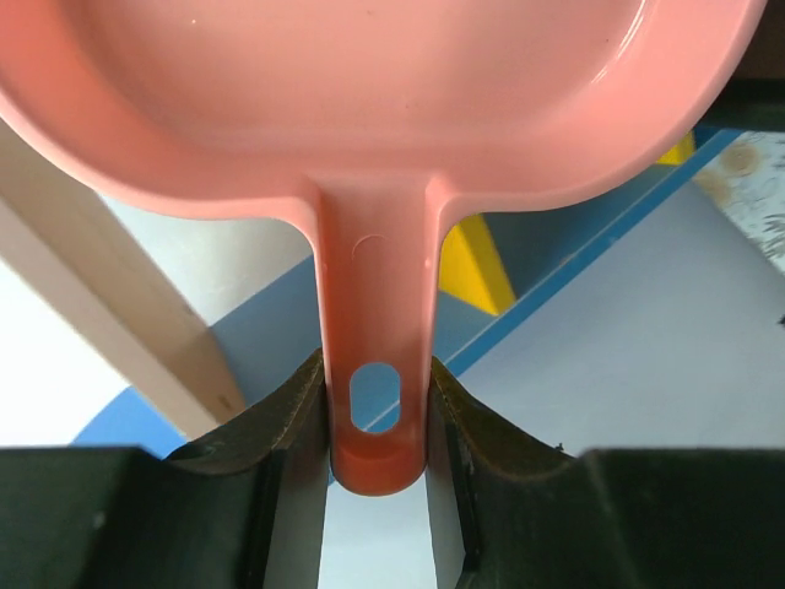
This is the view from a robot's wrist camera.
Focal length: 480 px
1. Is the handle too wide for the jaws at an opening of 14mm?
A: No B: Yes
B
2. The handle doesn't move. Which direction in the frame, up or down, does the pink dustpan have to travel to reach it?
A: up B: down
B
